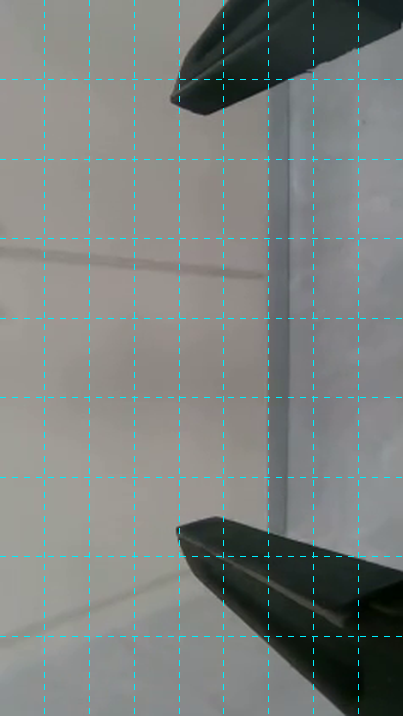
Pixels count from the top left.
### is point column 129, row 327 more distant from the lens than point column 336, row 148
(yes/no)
no

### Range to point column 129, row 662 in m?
About 0.569m from the camera.

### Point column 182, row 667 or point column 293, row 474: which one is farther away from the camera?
I'd go with point column 293, row 474.

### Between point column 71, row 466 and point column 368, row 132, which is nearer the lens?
Point column 71, row 466 is closer.

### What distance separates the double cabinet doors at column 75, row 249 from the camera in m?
Maybe 0.604m.

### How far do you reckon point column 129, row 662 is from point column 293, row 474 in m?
Estimated: 0.415m.

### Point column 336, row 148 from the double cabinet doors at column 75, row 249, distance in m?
About 0.458m, straight-line.

